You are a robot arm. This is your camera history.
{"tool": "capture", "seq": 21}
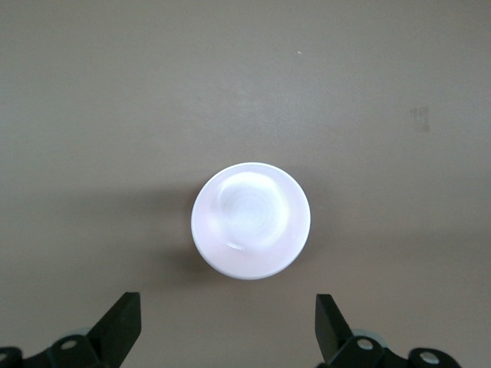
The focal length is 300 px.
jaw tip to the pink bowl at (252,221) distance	17 cm
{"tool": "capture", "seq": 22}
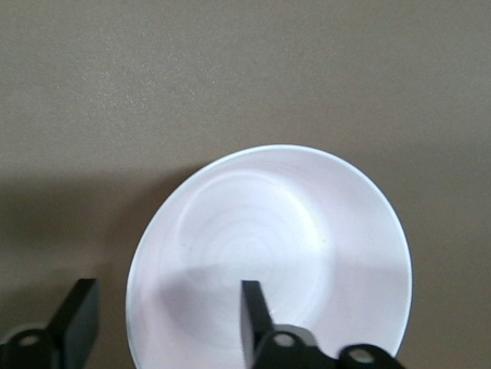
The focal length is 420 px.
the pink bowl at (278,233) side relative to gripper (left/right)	right
